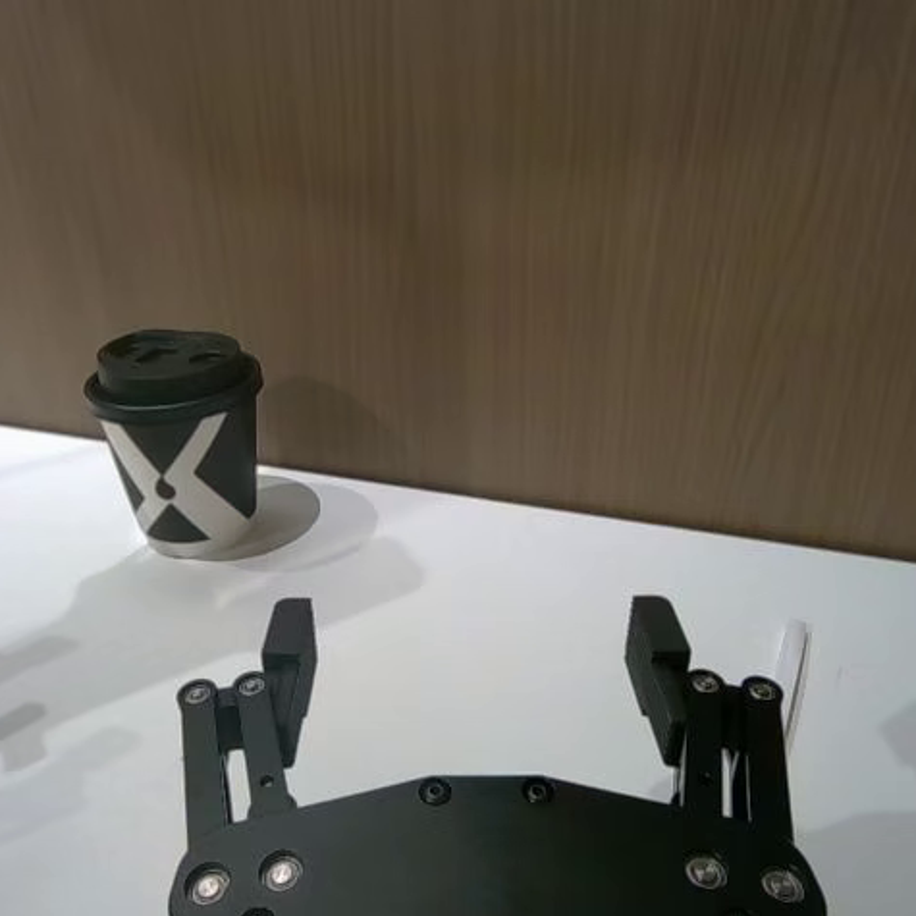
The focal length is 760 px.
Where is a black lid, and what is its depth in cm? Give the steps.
Position in the image: (157, 375)
Opposite edges: (95, 375), (259, 375)
Apparent span = 259 − 95 = 164 px
True span ≈ 8.0 cm
Depth = focal length × true span / apparent span = 760 × 8.0 / 164 = 37.1 cm
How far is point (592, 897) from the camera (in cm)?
9.9
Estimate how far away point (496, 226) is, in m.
0.39
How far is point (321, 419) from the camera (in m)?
0.48
